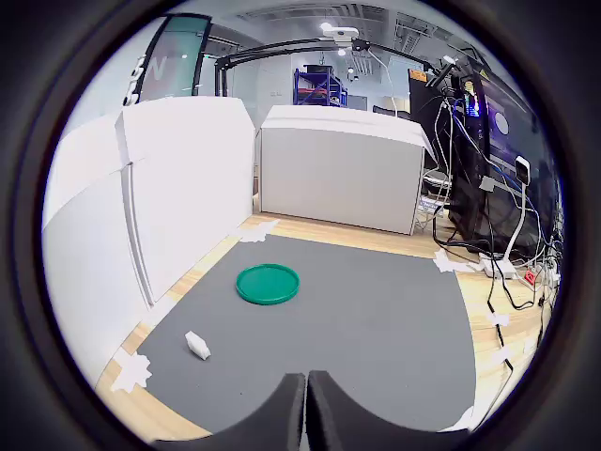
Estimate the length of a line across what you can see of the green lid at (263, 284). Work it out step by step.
Actual size ≈ 8.6 cm
Opposite edges: (236, 284), (299, 284)
Size in pixels = 299 - 236 = 63 px
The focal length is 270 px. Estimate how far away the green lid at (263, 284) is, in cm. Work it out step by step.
Distance from the camera = focal length · actual size / size in pixels = 270 · 8.6 / 63 = 36.9 cm
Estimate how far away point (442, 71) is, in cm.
36.6
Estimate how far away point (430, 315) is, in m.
0.293
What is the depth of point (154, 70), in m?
1.660
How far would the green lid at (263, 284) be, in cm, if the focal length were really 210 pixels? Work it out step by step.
Distance from the camera = focal length · actual size / size in pixels = 210 · 8.6 / 63 = 28.7 cm
